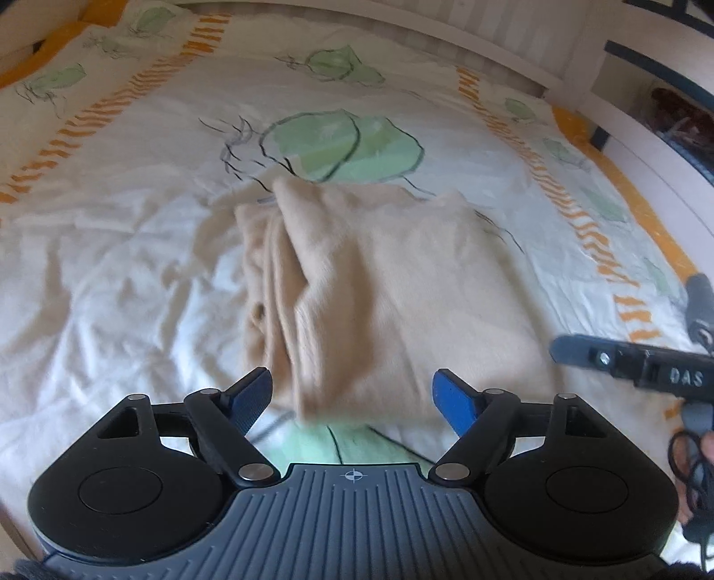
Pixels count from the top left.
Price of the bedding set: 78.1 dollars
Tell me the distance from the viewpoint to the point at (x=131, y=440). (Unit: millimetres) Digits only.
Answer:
62
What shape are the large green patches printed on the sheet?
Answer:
They are rounded and leaf-like, with dark curved outlines.
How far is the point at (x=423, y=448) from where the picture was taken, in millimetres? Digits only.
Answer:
168
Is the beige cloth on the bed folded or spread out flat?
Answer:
Folded
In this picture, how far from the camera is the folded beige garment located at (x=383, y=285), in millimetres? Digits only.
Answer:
204
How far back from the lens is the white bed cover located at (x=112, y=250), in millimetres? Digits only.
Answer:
210
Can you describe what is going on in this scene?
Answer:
A black two-fingered gripper with blue pads is held over a bed covered by a white sheet with green leaf-like shapes and orange stripes. A beige piece of cloth lies folded on the sheet in front of it. Another gripper-like tool labelled PIKA reaches in from the right.
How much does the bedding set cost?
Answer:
78.1 dollars
